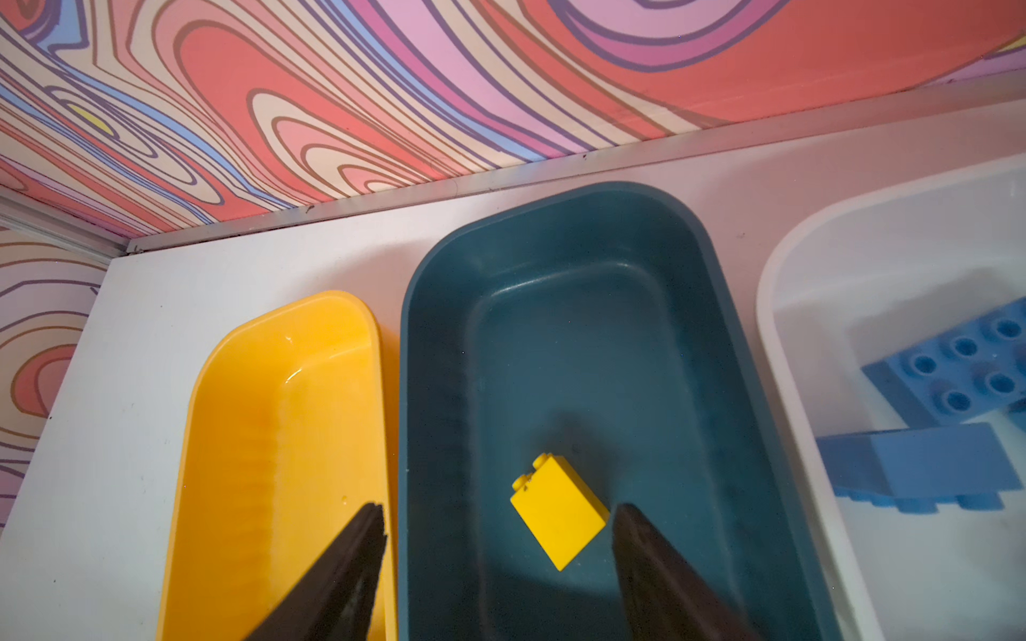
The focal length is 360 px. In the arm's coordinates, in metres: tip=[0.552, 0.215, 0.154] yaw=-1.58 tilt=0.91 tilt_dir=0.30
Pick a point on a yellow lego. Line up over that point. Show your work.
Yellow lego: at (561, 510)
Spot straight below the gripper: (561, 498)
Error right in the picture ≈ 0.000 m
Error up in the picture ≈ -0.005 m
Picture right, in the arm's axes = (cos(yaw), sin(yaw)) = (cos(-1.58), sin(-1.58)) = (-0.009, -1.000)
Picture up, in the arm's axes = (-sin(yaw), cos(yaw)) = (1.000, -0.009)
Move = error right · picture right + error up · picture up = 0.000 · (-0.009, -1.000) + (-0.005) · (1.000, -0.009) = (-0.005, 0.000) m
New position = tip + move = (0.552, 0.215) + (-0.005, 0.000) = (0.547, 0.215) m
Distance to move = √((-0.005)² + 0.000²) = 0.005 m
Lined up before the move (within 0.02 m)? 0.005 < 0.02, so yes
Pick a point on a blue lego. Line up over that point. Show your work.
Blue lego: at (910, 470)
Spot straight below the gripper: (561, 498)
Error right in the picture ≈ 0.123 m
Error up in the picture ≈ 0.011 m
Picture right, in the arm's axes = (cos(yaw), sin(yaw)) = (cos(-1.58), sin(-1.58)) = (-0.009, -1.000)
Picture up, in the arm's axes = (-sin(yaw), cos(yaw)) = (1.000, -0.009)
Move = error right · picture right + error up · picture up = 0.123 · (-0.009, -1.000) + 0.011 · (1.000, -0.009) = (0.010, -0.123) m
New position = tip + move = (0.552, 0.215) + (0.010, -0.123) = (0.562, 0.092) m
Distance to move = √(0.010² + (-0.123)²) = 0.123 m
Lined up before the move (within 0.02 m)? 0.123 ≥ 0.02, so no
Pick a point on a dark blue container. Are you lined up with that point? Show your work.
Dark blue container: at (575, 348)
Spot straight below the gripper: (561, 498)
Error right in the picture ≈ 0.010 m
Error up in the picture ≈ 0.082 m
Picture right, in the arm's axes = (cos(yaw), sin(yaw)) = (cos(-1.58), sin(-1.58)) = (-0.009, -1.000)
Picture up, in the arm's axes = (-sin(yaw), cos(yaw)) = (1.000, -0.009)
Move = error right · picture right + error up · picture up = 0.010 · (-0.009, -1.000) + 0.082 · (1.000, -0.009) = (0.082, -0.011) m
New position = tip + move = (0.552, 0.215) + (0.082, -0.011) = (0.634, 0.204) m
Distance to move = √(0.082² + (-0.011)²) = 0.083 m
Lined up (within 0.02 m)? 0.083 ≥ 0.02, so no
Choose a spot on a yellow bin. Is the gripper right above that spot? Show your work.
Yellow bin: at (286, 442)
Spot straight below the gripper: (561, 498)
Error right in the picture ≈ -0.228 m
Error up in the picture ≈ 0.036 m
Picture right, in the arm's axes = (cos(yaw), sin(yaw)) = (cos(-1.58), sin(-1.58)) = (-0.009, -1.000)
Picture up, in the arm's axes = (-sin(yaw), cos(yaw)) = (1.000, -0.009)
Move = error right · picture right + error up · picture up = -0.228 · (-0.009, -1.000) + 0.036 · (1.000, -0.009) = (0.038, 0.228) m
New position = tip + move = (0.552, 0.215) + (0.038, 0.228) = (0.590, 0.443) m
Distance to move = √(0.038² + 0.228²) = 0.231 m
Lined up (within 0.02 m)? 0.231 ≥ 0.02, so no
